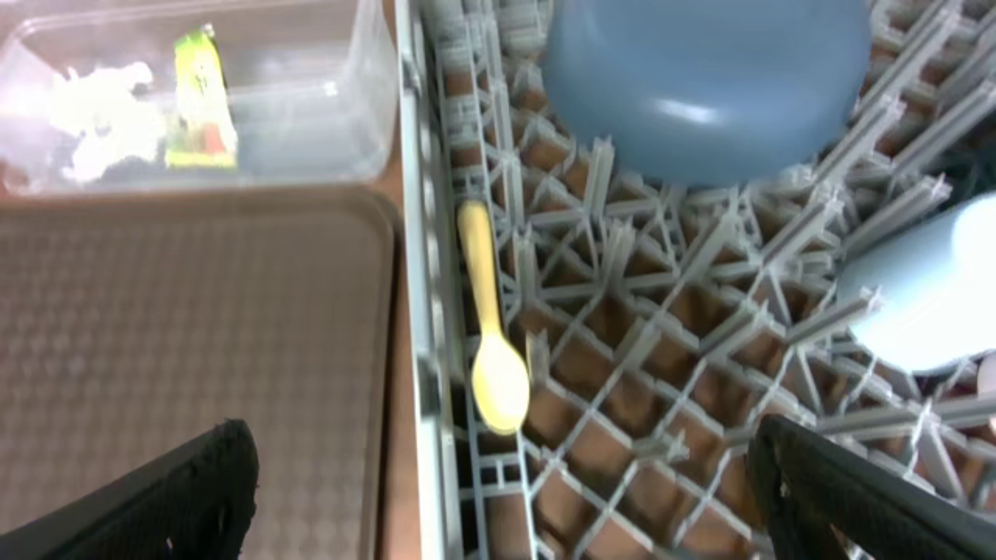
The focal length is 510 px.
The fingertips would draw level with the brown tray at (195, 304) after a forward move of 10.0 inches.
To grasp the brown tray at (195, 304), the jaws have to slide left.
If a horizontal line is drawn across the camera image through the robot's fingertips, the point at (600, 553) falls below it.
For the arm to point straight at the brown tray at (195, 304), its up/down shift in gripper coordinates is 3.9 inches down.
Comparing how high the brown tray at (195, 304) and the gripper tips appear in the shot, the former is higher.
